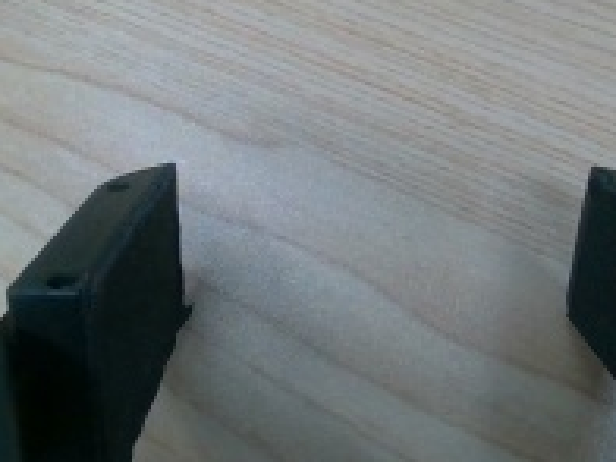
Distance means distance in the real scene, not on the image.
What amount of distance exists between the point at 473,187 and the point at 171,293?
56 millimetres

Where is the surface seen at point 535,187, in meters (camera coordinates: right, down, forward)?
(0.040, -0.008, 0.120)

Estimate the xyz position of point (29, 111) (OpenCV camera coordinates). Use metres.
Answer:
(-0.052, -0.023, 0.128)

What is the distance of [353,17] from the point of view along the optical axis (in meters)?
0.137

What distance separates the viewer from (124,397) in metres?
0.074

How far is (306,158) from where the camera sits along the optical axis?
0.402 feet

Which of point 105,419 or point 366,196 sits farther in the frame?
point 366,196

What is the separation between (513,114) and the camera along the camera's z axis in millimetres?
126

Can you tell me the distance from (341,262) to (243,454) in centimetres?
3.3

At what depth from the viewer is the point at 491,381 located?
0.345 ft

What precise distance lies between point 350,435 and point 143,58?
3.19 inches

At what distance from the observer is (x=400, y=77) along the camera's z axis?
13.0cm

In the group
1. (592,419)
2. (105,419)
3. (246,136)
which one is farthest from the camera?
(246,136)

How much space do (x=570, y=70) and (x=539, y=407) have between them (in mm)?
65

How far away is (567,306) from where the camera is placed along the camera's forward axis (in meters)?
0.110

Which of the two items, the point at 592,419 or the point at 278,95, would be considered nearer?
the point at 592,419

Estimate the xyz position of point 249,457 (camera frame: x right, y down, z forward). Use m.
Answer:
(-0.008, 0.033, 0.101)

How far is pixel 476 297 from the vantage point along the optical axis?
0.111m

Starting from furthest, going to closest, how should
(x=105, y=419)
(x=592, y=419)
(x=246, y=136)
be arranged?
(x=246, y=136) → (x=592, y=419) → (x=105, y=419)

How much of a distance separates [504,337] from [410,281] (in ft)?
0.056

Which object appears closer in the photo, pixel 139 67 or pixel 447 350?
pixel 447 350

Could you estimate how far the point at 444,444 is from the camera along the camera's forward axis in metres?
0.102

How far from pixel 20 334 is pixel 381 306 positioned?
0.196ft
